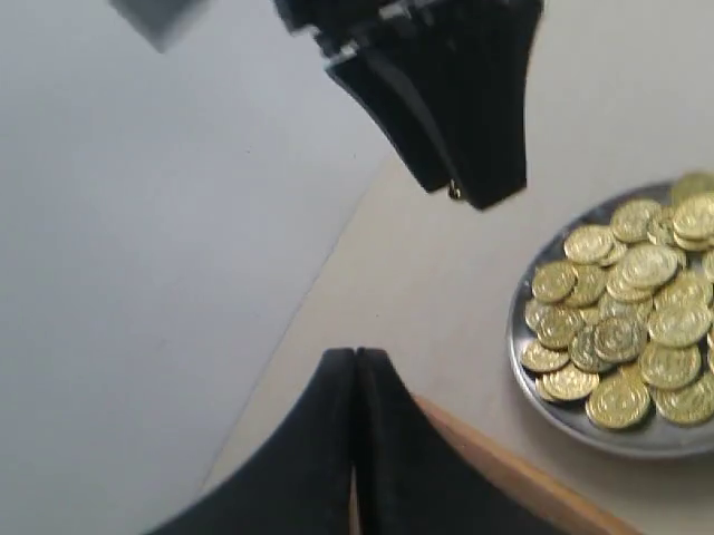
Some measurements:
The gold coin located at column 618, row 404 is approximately thirty-six millimetres in width.
